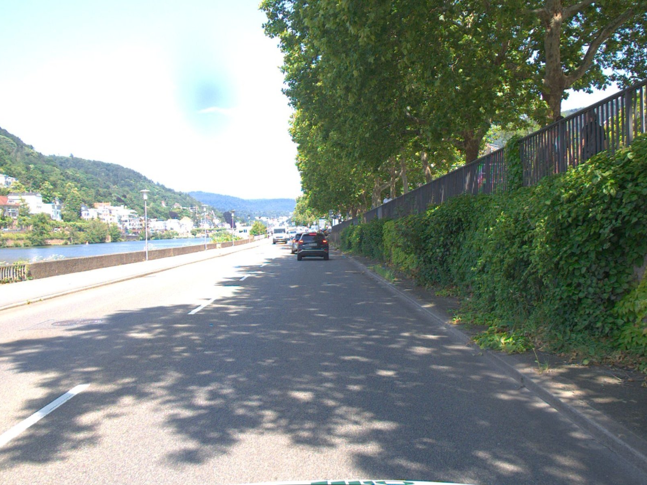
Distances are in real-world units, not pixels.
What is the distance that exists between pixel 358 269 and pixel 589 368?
70.5 ft

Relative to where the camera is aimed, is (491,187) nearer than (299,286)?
Yes

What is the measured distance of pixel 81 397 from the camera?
606 centimetres

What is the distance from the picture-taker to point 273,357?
26.4 feet

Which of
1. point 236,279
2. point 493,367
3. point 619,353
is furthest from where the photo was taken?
point 236,279

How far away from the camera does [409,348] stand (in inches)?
342

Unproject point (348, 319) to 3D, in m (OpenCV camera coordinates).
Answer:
(0.44, 1.30, 11.60)

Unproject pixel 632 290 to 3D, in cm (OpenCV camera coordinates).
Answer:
(334, 50, 704)

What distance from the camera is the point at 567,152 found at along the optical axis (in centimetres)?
934

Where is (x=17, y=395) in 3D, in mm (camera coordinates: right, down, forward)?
(-2942, 1398, 6311)

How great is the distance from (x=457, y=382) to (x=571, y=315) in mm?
1964

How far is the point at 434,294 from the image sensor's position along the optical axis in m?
14.9

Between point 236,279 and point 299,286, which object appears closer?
point 299,286

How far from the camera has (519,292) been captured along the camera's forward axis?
904cm

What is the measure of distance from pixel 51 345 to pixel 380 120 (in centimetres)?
1846

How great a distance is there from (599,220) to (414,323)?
15.4 ft

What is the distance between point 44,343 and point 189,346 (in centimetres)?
240

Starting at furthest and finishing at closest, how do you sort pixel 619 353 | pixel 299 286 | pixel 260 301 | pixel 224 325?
pixel 299 286
pixel 260 301
pixel 224 325
pixel 619 353

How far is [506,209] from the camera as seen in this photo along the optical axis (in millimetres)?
9648

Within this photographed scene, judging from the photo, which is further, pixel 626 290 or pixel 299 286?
pixel 299 286

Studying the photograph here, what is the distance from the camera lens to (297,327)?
34.6ft

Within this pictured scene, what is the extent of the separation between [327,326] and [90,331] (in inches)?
151

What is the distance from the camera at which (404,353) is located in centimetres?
835
